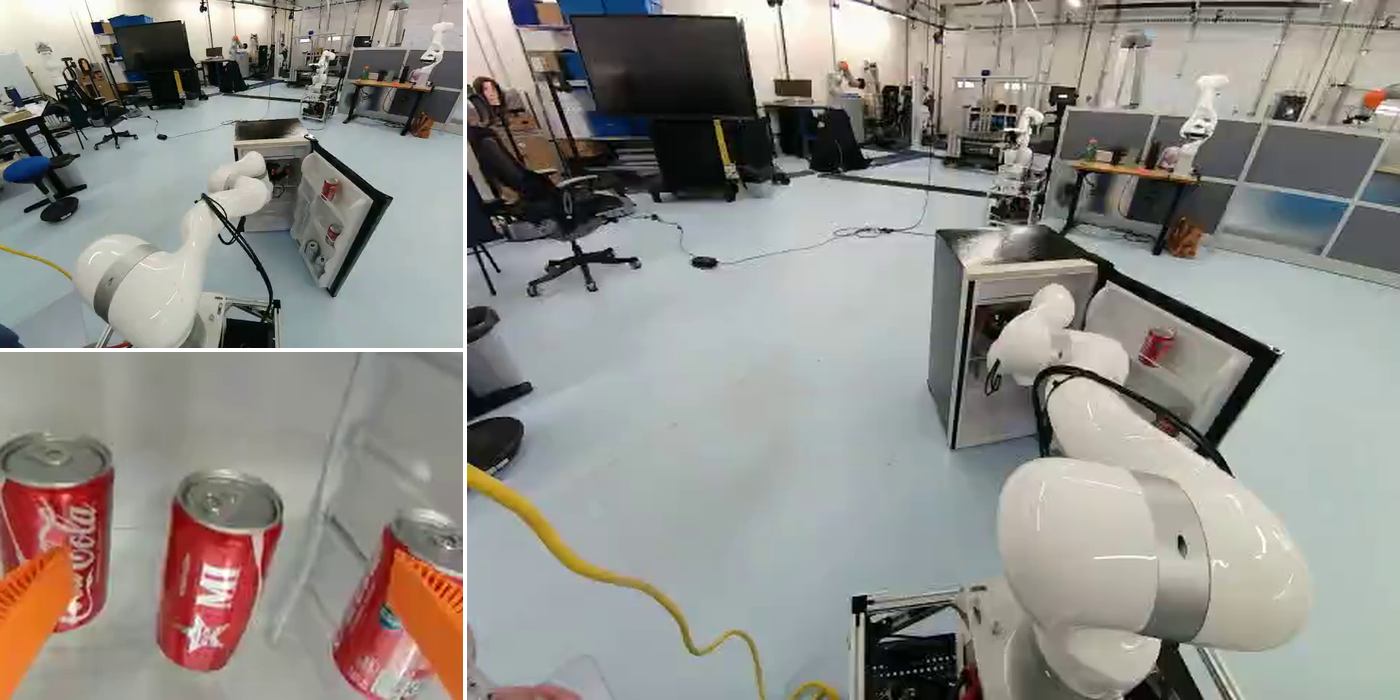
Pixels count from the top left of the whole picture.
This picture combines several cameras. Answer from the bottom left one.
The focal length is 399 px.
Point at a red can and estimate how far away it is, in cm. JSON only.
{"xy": [219, 575], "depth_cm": 19.1}
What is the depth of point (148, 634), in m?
0.409
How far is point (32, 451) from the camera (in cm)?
20.1
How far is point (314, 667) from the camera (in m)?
0.411
